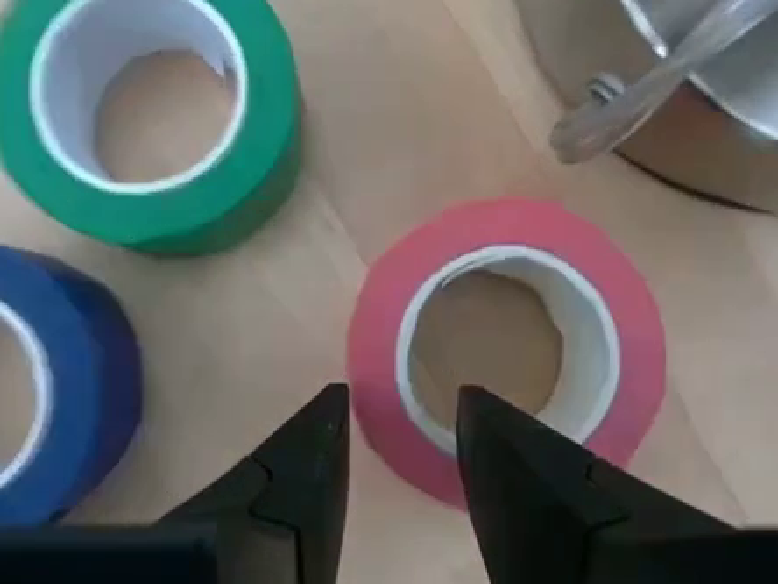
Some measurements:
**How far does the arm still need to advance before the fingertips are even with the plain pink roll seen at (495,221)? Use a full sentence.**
Only counting the approach direction, the plain pink roll seen at (495,221) is forward of the fingertip plane by 15 mm.

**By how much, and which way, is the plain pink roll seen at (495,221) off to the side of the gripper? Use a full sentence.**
In the left-right direction, the plain pink roll seen at (495,221) is displaced from the claw by 17 mm right.

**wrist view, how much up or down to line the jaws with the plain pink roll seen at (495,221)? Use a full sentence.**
The TCP, moving up or down in the tool frame to center on the plain pink roll seen at (495,221), needs to go 34 mm up.

